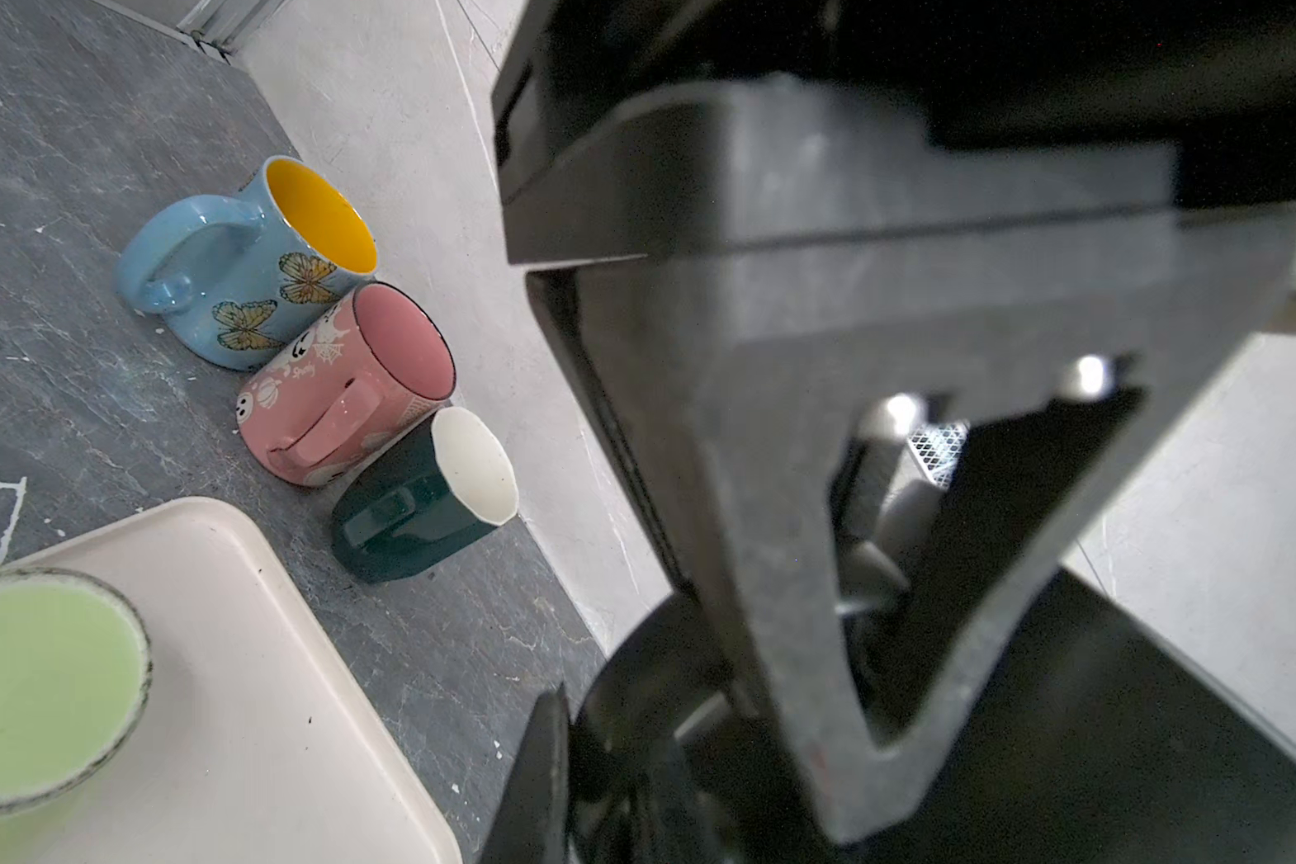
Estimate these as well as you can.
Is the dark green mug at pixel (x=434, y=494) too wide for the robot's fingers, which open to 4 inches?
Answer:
no
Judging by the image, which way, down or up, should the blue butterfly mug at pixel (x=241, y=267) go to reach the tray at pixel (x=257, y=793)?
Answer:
down
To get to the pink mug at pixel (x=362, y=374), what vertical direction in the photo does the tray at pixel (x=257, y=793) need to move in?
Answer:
up
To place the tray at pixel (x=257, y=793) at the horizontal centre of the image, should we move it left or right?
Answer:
right
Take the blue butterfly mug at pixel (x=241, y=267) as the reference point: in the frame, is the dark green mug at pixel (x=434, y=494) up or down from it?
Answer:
down
